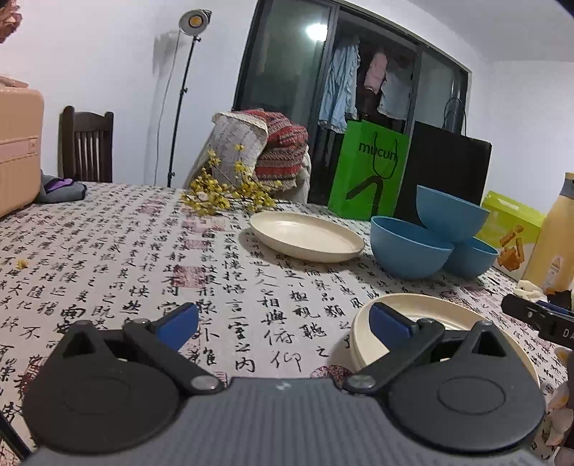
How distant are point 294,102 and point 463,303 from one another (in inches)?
81.57

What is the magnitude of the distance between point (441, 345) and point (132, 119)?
1.785 metres

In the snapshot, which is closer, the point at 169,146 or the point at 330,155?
the point at 169,146

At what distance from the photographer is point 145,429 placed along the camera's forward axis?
0.124 ft

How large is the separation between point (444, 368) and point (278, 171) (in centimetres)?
117.8

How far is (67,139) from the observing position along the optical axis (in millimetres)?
620

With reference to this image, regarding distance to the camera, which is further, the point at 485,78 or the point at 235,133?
the point at 485,78

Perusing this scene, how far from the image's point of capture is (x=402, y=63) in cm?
239.7

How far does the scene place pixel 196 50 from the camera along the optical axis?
1452 millimetres

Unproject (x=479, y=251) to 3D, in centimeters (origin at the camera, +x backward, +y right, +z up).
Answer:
(-39.5, 35.7, -2.2)

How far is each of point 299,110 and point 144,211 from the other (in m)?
1.908

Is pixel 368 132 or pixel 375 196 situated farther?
pixel 375 196

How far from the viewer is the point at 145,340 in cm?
7.6

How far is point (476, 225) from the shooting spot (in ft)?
1.211

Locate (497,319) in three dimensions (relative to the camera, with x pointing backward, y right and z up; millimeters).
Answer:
(-307, 333, -127)

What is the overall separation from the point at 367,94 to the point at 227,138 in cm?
221.1

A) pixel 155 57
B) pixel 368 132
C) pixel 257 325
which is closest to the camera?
pixel 257 325

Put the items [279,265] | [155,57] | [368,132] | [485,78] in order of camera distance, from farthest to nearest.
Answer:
[485,78] → [155,57] → [368,132] → [279,265]

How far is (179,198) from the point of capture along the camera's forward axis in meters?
0.603

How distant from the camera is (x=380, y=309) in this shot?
0.121 m

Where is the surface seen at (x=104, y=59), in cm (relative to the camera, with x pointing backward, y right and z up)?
(-85.6, -87.4, 87.4)

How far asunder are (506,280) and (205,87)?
1.966m

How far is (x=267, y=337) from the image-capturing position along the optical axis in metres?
0.225
